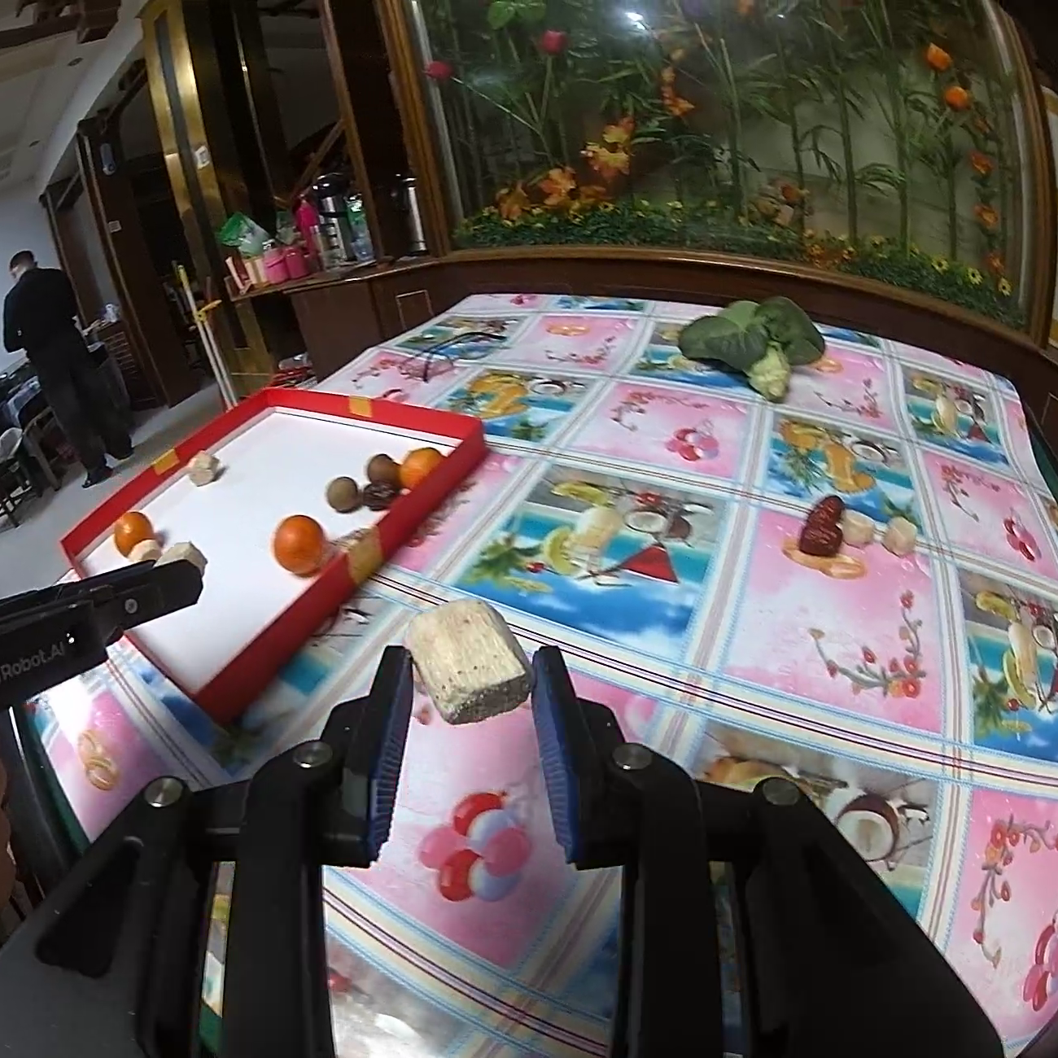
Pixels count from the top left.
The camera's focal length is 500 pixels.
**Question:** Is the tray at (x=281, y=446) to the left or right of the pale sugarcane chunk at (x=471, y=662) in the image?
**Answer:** left

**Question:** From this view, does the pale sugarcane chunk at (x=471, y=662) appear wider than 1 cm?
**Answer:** yes

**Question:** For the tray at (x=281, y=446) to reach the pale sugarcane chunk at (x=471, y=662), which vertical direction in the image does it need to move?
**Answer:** down

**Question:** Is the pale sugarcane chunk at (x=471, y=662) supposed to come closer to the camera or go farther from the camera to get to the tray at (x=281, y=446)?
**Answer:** farther

